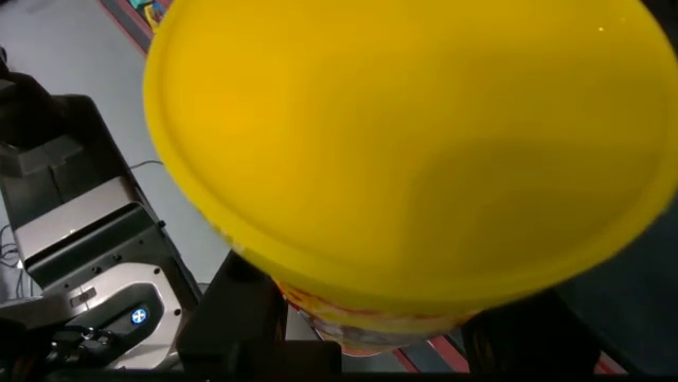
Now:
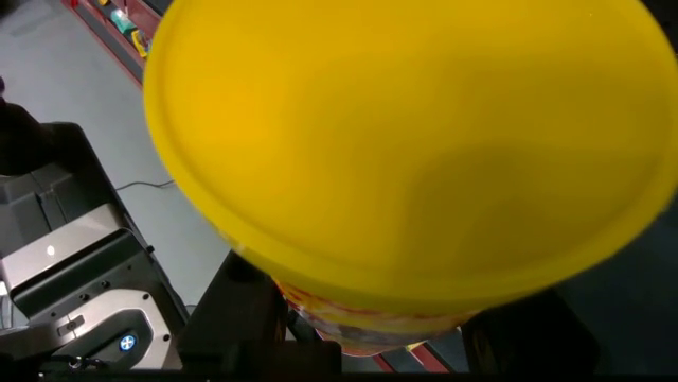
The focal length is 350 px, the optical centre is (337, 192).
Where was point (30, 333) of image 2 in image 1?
[43, 304]
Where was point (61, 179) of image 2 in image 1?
[73, 152]
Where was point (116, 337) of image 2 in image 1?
[127, 311]
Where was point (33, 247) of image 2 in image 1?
[46, 219]
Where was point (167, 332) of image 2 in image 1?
[179, 307]
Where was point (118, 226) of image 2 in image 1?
[129, 200]
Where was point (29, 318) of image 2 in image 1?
[43, 289]
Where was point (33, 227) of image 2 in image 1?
[46, 199]
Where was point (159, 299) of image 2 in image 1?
[170, 274]
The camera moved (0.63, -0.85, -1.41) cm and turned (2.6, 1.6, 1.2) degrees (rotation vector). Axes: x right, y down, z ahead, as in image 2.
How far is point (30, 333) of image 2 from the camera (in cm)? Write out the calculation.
Same point in image 1: (43, 304)
Lens distortion: small
Corrected for the turn = (43, 304) rotated by (-2.6, -1.6, -1.2) degrees = (24, 331)
Shift in x = 24 − 30 = -6 px, too small to triangulate
Estimated depth ≈ 38.6 cm
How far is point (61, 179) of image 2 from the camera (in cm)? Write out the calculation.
Same point in image 1: (73, 152)
Lens distortion: small
Corrected for the turn = (73, 152) rotated by (-2.6, -1.6, -1.2) degrees = (58, 173)
Shift in y = 173 − 179 = -6 px, too small to triangulate
Estimated depth ≈ 48.9 cm
